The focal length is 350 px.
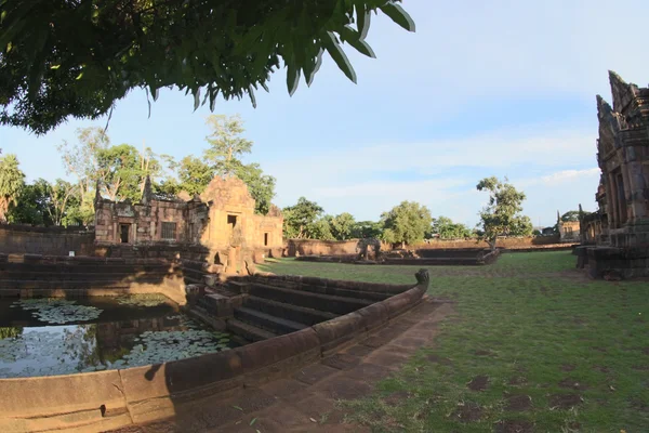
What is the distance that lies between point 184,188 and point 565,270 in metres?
31.9

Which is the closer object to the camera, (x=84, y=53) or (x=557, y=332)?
(x=84, y=53)

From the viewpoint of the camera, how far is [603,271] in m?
8.64

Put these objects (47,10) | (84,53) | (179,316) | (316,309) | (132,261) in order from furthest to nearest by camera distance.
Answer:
(132,261)
(179,316)
(316,309)
(84,53)
(47,10)

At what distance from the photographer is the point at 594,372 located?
3.03 meters

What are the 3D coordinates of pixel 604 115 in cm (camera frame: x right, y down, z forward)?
(932, -337, 1170)

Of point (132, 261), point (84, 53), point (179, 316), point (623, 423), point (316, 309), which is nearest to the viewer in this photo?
point (84, 53)

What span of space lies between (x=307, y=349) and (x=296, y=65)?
2.98 metres

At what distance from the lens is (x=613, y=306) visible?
5617 millimetres

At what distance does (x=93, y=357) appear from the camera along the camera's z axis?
6273 mm

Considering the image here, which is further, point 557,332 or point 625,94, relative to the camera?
point 625,94

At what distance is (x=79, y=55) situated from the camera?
1.83 metres

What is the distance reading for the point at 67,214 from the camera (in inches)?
1543

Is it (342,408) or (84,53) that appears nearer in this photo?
(84,53)

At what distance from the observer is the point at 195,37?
2.00m

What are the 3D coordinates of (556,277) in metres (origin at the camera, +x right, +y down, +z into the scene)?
(6.41, 1.69, 9.69)

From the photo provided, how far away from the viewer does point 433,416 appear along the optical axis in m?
2.44

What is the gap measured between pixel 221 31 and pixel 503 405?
3.04m

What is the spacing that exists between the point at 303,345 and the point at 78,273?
13499 millimetres

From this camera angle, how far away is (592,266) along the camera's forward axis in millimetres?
8984

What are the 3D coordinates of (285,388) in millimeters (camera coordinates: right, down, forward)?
(-347, 1507, 3084)

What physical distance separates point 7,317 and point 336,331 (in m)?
9.89

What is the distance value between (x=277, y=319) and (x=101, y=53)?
20.8 feet
